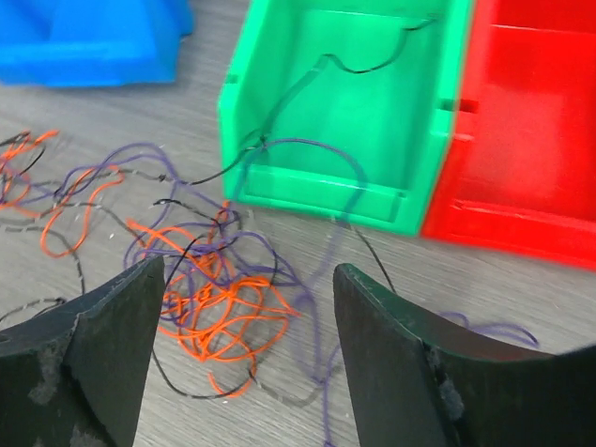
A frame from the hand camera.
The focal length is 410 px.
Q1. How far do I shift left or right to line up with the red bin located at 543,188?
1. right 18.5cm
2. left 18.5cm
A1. 1

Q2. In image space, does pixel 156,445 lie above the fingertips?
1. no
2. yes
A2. 1

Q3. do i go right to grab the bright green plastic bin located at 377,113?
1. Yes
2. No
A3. 1

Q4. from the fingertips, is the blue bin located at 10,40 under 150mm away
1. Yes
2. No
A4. 2

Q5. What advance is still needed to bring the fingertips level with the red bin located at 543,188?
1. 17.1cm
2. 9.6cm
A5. 2

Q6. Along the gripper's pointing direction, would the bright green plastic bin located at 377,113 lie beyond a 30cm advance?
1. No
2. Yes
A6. 1

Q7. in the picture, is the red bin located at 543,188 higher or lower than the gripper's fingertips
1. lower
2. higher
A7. 2

